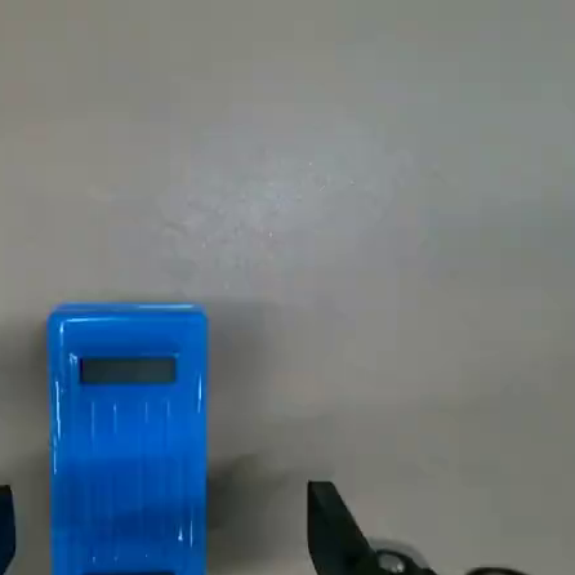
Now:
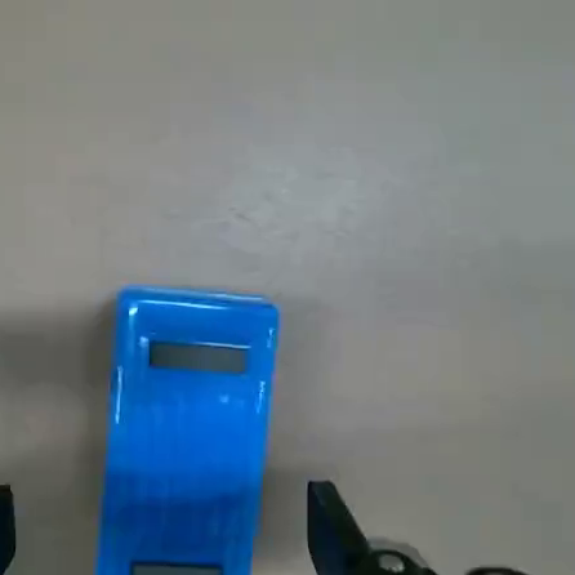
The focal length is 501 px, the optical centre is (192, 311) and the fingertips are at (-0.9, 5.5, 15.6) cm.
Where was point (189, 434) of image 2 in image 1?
[128, 446]
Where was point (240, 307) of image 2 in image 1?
[166, 316]
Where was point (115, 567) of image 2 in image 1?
out of view
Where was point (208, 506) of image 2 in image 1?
[152, 515]
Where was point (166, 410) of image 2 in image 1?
[103, 424]
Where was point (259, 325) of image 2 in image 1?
[187, 332]
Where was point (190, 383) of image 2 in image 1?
[123, 396]
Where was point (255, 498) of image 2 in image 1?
[200, 504]
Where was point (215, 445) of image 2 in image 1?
[154, 454]
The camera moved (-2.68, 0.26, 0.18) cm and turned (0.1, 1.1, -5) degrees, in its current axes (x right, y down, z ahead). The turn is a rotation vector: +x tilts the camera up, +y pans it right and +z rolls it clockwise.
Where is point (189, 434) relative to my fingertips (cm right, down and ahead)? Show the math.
Same point in image 1: (128, 446)
Lens distortion: small
Without the rotation = (128, 446) rotated by (-0.1, -1.1, 5) degrees = (107, 441)
Parallax in x = 107 - 189 = -82 px
Pixels from centre = 107 - 192 = -85 px
Depth = (focal length · move right - pixels from centre · move ahead) / parallax = (501 · (-2.68) - (-85) · 0.18) / (-82) = (-1342.68 - (-15.3)) / (-82) = -1327.38 / (-82) = 16.2 cm
Right of the camera = (x - centre x) · depth / focal length = (189 - 192) · 16.2 / 501 = -0.1 cm
Down from the camera = (y - centre y) · depth / focal length = (434 - 311) · 16.2 / 501 = 4.0 cm
Offset = (right, down, depth) - fingertips = (-0.1, 4.0, 16.2) - (-0.9, 5.5, 15.6) = (0.8, -1.5, 0.6) cm
Is that point where the fingertips would close? maybe
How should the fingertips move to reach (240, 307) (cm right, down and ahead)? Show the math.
Same point in image 1: (166, 316)
Lens distortion: small
Without the rotation = (166, 316) rotated by (-0.1, -1.1, 5) degrees = (156, 314)
Parallax in x = 156 - 240 = -84 px
Pixels from centre = 156 - 192 = -36 px
Depth = (focal length · move right - pixels from centre · move ahead) / parallax = (501 · (-2.68) - (-36) · 0.18) / (-84) = (-1342.68 - (-6.48)) / (-84) = -1336.2 / (-84) = 15.9 cm
Right of the camera = (x - centre x) · depth / focal length = (240 - 192) · 15.9 / 501 = 1.5 cm
Down from the camera = (y - centre y) · depth / focal length = (307 - 311) · 15.9 / 501 = -0.1 cm
Offset = (right, down, depth) - fingertips = (1.5, -0.1, 15.9) - (-0.9, 5.5, 15.6) = (2.4, -5.6, 0.3) cm
Is that point where the fingertips would close? no
